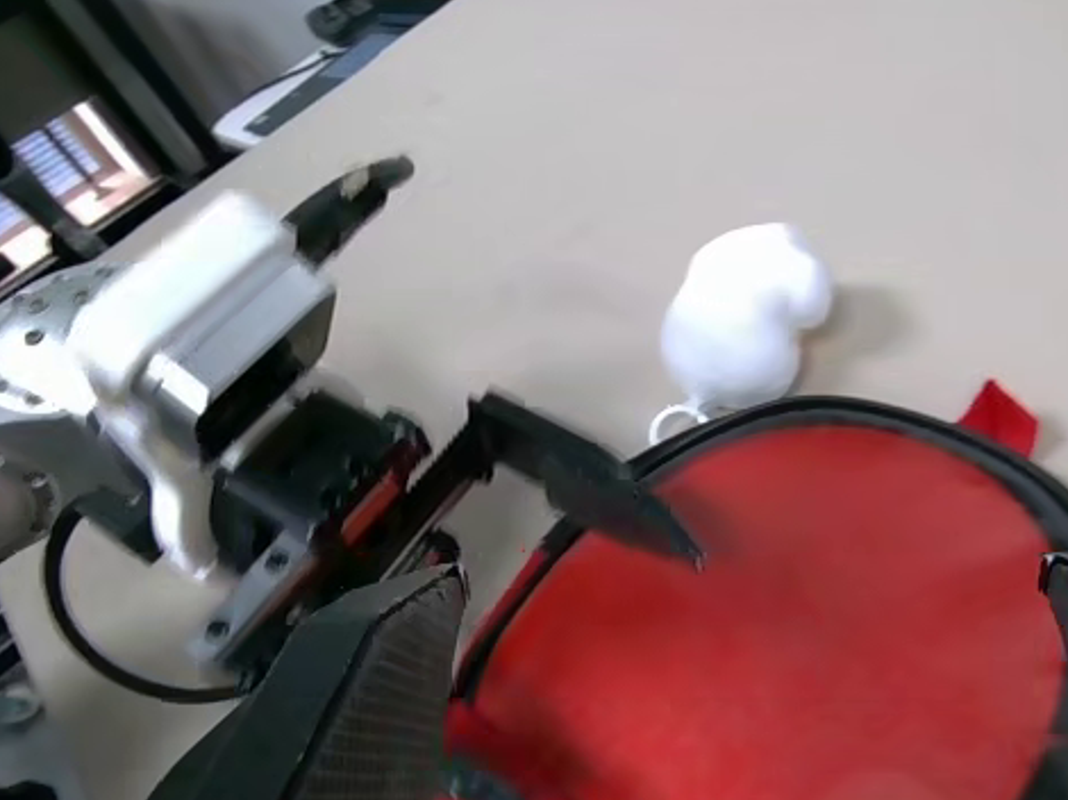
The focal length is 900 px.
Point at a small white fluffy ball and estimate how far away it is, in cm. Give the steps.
Location: (744, 312)
Edge pixels: (668, 307), (798, 373)
Size in the image = √((798 - 668)² + (373 - 307)²) = 146 px
Actual size ≈ 5.0 cm
Distance from the camera = focal length · actual size / size in the image = 900 · 5.0 / 146 = 30.8 cm
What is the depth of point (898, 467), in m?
0.259
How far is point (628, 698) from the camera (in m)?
0.243
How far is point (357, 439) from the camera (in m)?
0.219
